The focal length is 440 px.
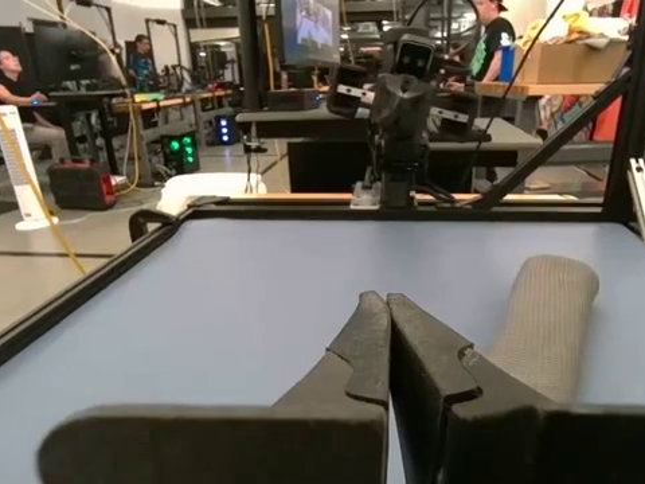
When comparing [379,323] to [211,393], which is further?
[211,393]

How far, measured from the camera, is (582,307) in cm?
38.4

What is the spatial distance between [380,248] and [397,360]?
20.91 inches

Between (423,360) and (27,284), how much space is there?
2552 millimetres

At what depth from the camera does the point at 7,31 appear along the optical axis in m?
3.251

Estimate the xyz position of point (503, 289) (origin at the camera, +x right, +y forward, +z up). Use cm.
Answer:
(20.6, 48.4, -5.4)

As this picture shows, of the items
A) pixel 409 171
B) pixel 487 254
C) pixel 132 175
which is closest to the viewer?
pixel 487 254

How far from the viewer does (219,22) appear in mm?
4344

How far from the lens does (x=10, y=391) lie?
14.27 inches

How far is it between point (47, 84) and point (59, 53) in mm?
281

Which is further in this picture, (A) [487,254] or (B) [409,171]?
(B) [409,171]

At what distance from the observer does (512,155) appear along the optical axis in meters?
1.027

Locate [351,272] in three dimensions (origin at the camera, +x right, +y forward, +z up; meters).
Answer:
(0.037, 0.543, -0.038)

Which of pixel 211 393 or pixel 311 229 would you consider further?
pixel 311 229

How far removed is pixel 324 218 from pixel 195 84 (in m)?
3.890

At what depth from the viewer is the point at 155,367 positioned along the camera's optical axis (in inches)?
15.12

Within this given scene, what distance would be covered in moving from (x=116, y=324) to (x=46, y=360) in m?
0.068

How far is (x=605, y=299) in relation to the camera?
45.4 cm

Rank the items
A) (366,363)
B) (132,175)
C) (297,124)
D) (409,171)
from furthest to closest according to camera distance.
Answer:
(132,175) > (297,124) > (409,171) > (366,363)

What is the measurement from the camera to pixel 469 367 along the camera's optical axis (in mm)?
67

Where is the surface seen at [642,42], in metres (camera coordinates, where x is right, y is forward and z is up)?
(0.444, 0.576, 0.277)

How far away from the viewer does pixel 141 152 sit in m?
3.434

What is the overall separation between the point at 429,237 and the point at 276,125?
23.94 inches
